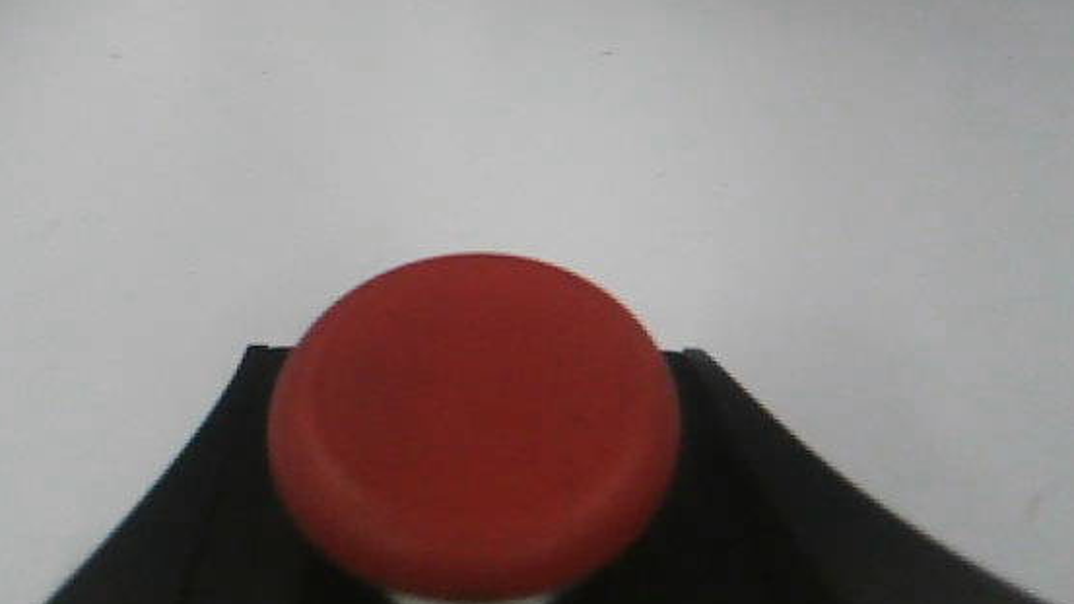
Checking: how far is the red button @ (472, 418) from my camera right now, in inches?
3.5 in
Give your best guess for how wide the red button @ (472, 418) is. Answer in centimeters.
3.9 cm
